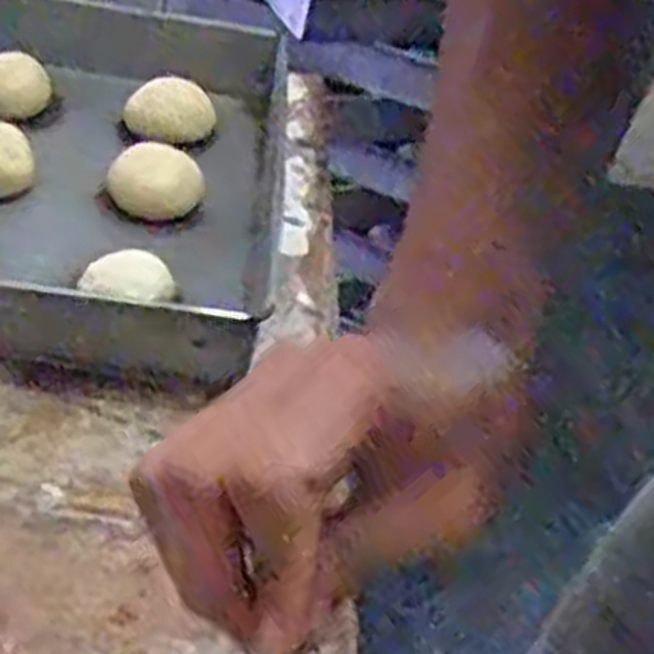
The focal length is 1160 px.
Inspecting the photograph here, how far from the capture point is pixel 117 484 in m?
0.599

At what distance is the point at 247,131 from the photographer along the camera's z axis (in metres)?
0.909

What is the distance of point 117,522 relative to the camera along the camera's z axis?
1.909ft

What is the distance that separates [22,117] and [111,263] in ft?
0.765

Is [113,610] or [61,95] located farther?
[61,95]

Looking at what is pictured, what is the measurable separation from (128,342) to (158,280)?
0.049 meters

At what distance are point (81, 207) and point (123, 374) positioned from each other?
0.599 ft

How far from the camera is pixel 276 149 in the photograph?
2.982ft

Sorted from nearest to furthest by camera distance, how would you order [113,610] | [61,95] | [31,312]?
[113,610]
[31,312]
[61,95]

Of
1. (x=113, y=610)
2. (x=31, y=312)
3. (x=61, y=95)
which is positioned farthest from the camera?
(x=61, y=95)

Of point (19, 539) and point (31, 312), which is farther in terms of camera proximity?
point (31, 312)

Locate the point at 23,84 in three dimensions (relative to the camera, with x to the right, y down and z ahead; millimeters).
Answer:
(-237, -189, 876)

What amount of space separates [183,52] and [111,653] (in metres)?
0.570

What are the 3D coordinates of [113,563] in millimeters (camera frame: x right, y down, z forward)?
(-103, 114, 561)

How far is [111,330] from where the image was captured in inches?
26.24

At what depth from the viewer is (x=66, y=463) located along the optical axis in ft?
1.980

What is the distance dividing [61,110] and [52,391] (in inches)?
12.62

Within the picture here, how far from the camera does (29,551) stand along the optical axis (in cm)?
55.7

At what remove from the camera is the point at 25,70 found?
2.883 ft

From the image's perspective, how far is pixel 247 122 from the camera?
909mm

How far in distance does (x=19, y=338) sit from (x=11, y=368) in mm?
20

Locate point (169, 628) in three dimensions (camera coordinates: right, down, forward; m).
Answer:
(-0.072, 0.137, 0.535)

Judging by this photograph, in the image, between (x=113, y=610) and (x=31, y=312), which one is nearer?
(x=113, y=610)
